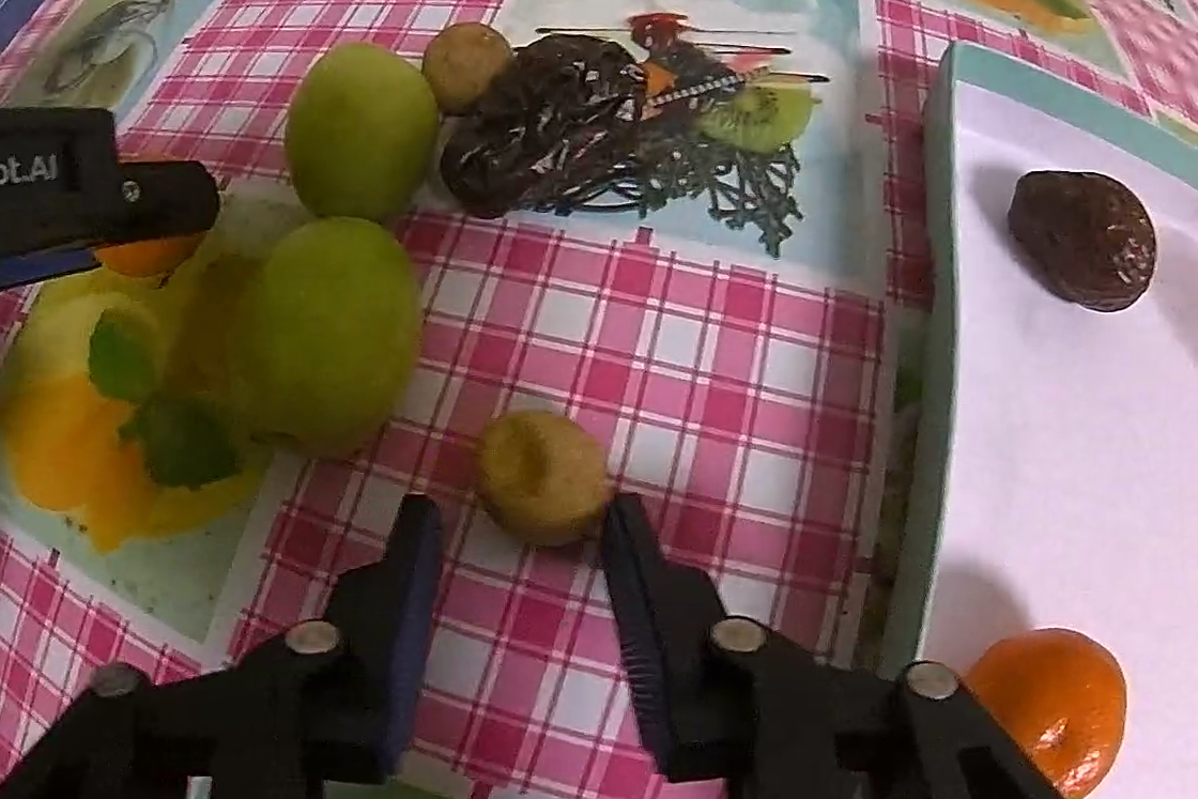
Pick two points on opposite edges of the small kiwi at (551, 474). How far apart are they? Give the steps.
Actual size ≈ 2.2 cm
Opposite edges: (479, 490), (606, 463)
Size in the image = √((606 - 479)² + (490 - 463)²) = 130 px
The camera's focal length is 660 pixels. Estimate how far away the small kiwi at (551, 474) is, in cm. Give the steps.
Depth = focal length × actual size / size in the image = 660 × 2.2 / 130 = 11.2 cm
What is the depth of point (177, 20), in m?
0.21
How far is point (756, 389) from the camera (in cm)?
12.9
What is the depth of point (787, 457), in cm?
12.3
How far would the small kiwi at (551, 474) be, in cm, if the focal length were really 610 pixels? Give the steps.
Depth = focal length × actual size / size in the image = 610 × 2.2 / 130 = 10.3 cm
